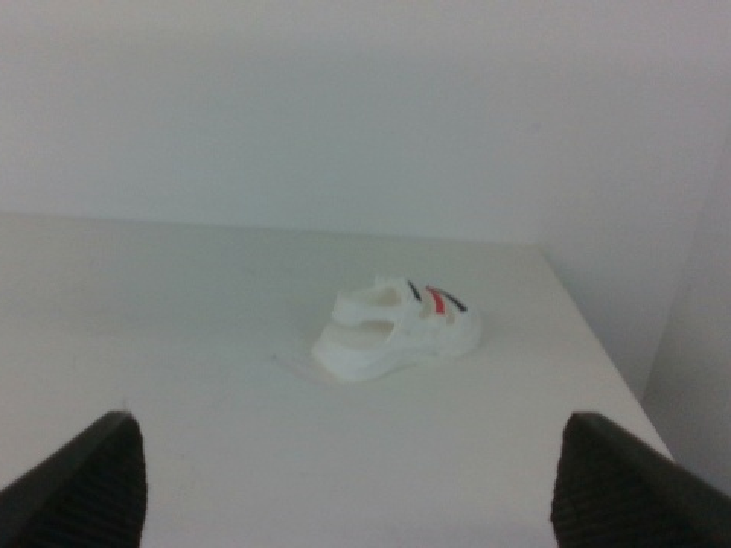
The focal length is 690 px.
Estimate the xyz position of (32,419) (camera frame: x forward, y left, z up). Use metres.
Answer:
(0.372, 0.186, -0.081)

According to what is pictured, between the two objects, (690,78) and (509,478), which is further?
(690,78)

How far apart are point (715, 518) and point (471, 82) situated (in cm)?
56.4

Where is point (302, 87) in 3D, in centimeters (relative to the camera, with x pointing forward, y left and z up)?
(60.0, 5.5, 16.3)

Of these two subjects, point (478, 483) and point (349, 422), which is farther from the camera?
point (349, 422)

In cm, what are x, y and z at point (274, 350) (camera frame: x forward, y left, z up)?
(45.7, 6.1, -5.2)

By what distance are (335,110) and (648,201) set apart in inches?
11.99

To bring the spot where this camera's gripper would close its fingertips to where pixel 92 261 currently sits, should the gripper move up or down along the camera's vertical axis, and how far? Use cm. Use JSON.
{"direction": "up", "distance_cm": 4.4}

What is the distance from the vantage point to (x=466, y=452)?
0.376 meters

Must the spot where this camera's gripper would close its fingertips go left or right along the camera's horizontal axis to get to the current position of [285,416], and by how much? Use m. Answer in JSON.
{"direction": "left", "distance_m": 0.043}

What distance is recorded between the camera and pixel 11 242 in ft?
1.954

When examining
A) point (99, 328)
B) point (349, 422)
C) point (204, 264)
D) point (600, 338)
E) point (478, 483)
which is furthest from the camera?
point (600, 338)

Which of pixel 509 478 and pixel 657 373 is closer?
pixel 509 478

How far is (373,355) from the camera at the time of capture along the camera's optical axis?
0.437 meters

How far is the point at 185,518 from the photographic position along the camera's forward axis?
316mm

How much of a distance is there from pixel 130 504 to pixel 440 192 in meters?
0.571

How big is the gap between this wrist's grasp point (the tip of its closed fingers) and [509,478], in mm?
262

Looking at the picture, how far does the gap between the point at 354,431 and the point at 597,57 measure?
0.407 meters

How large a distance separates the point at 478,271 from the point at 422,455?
262 millimetres

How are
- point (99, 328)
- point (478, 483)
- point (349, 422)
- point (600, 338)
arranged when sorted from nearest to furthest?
1. point (478, 483)
2. point (349, 422)
3. point (99, 328)
4. point (600, 338)

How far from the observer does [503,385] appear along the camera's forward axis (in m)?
0.438

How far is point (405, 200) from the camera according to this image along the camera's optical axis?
2.141ft

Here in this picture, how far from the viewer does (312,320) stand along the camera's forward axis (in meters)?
0.499

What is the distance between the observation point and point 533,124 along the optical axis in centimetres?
63.1

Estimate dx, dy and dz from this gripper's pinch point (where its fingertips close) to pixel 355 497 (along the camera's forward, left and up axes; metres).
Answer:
(0.220, 0.002, -0.077)

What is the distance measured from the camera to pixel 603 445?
10.4 centimetres

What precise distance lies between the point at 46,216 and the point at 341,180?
29.1 centimetres
